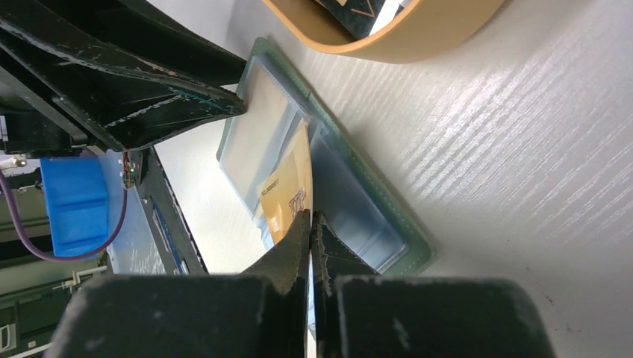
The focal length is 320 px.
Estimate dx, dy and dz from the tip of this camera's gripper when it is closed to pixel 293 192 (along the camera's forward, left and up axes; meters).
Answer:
(0.016, 0.009, 0.010)

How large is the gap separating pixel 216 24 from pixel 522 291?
0.886ft

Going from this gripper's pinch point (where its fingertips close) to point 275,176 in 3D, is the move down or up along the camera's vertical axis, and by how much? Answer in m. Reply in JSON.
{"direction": "up", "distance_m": 0.019}

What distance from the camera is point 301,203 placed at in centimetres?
15.7

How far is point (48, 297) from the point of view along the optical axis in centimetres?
417.0

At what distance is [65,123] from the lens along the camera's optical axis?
182mm

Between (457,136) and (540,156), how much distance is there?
27 millimetres

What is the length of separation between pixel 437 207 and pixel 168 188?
1.142 feet

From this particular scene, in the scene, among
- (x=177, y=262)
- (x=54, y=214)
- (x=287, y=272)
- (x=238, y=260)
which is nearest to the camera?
(x=287, y=272)

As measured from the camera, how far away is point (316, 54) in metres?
0.166

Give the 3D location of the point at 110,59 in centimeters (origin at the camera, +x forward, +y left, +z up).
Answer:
(15.8, 10.1, 6.0)

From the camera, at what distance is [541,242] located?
0.099 metres

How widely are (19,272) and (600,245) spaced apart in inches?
225.16

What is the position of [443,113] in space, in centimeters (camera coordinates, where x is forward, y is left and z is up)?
(11.8, -4.7, 2.4)

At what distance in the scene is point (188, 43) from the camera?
0.194 meters

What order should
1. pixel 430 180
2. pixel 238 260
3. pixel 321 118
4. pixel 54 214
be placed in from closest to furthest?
pixel 430 180 < pixel 321 118 < pixel 238 260 < pixel 54 214

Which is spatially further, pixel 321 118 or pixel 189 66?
pixel 189 66

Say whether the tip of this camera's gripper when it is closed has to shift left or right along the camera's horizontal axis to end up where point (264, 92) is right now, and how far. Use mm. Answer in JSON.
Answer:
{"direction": "left", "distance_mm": 28}

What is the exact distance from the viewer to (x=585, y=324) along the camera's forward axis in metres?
0.093

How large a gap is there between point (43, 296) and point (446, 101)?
5.597 meters

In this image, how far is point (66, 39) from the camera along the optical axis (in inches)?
5.82

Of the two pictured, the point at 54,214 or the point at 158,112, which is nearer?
the point at 158,112

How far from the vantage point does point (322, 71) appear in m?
0.164

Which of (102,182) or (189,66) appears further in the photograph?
(102,182)

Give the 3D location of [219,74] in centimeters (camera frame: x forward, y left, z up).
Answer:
(21.1, 6.3, 7.0)

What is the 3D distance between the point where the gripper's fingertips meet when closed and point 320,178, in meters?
0.024
